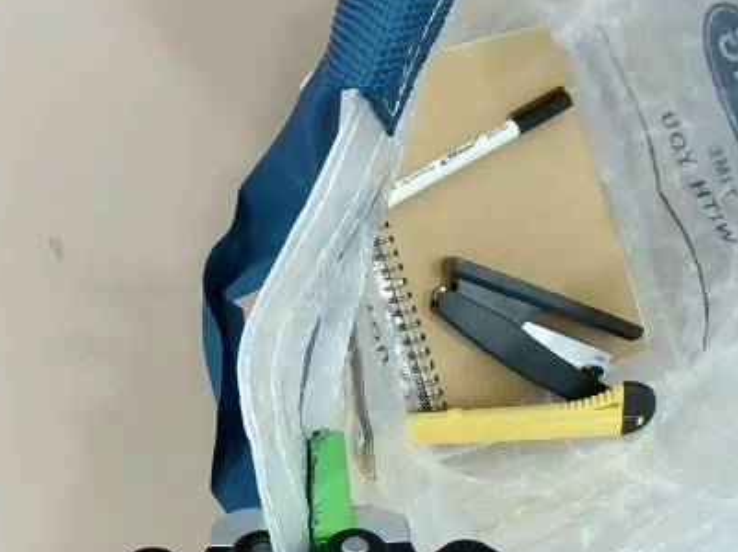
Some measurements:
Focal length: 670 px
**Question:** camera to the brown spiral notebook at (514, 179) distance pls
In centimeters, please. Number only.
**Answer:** 38.4

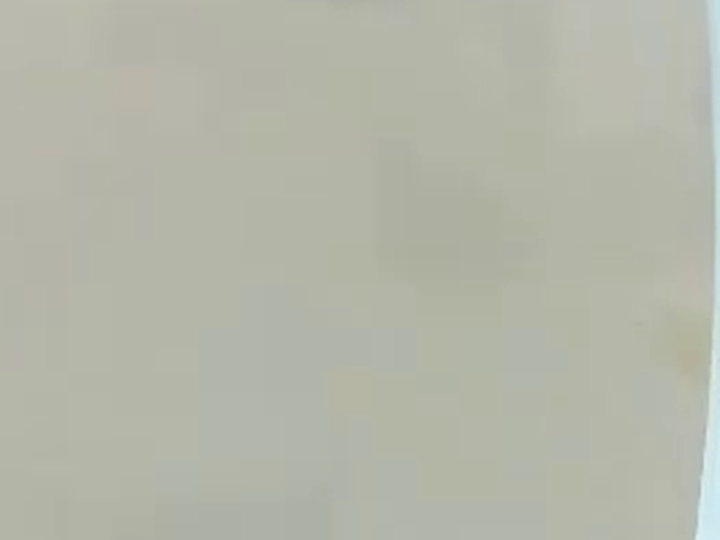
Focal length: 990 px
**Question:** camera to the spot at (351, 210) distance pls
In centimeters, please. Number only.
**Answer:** 54.0

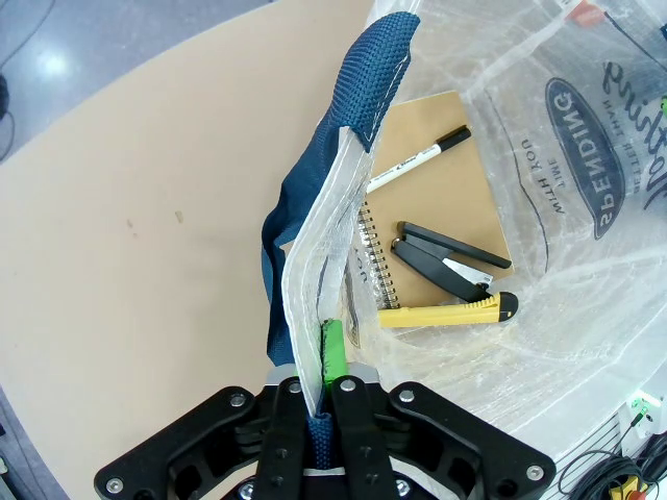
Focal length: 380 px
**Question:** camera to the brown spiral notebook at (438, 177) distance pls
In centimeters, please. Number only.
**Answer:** 37.3

